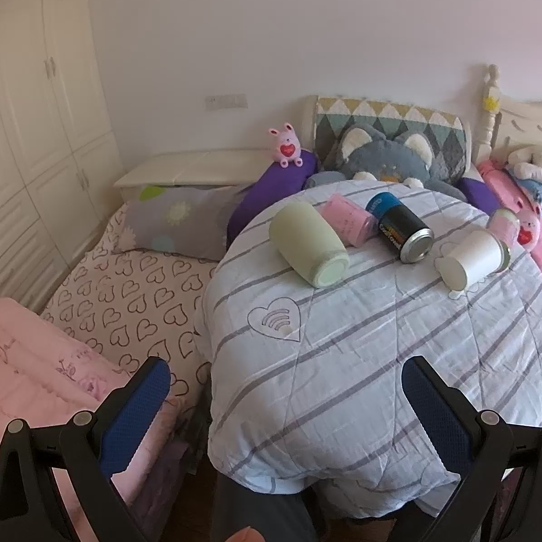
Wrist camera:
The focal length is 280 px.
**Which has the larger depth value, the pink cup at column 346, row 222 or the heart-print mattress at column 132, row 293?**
The more distant is the heart-print mattress.

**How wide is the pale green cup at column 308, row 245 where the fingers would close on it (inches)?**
It measures about 2.8 inches.

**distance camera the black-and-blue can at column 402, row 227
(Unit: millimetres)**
The camera is 363 millimetres from the black-and-blue can at column 402, row 227.

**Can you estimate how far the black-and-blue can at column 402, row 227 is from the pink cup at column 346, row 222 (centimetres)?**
8.0 centimetres or so.

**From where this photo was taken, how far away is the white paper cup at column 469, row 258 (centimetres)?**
Roughly 31.0 centimetres from the viewpoint.

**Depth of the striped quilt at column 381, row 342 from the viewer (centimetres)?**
About 29.6 centimetres from the camera.

